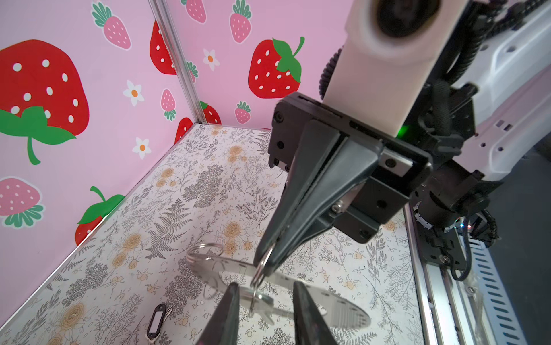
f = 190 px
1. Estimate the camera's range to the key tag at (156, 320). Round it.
Approx. 34 centimetres.
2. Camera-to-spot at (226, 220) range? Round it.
Approx. 47 centimetres.
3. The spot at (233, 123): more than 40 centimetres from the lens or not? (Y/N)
Y.
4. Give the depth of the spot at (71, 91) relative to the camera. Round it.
Approx. 43 centimetres.
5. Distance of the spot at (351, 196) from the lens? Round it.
Approx. 12 centimetres.
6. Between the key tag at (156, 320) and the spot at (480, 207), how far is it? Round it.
Approx. 58 centimetres.
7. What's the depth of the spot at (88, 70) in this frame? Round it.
Approx. 45 centimetres.
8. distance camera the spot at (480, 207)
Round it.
Approx. 32 centimetres.
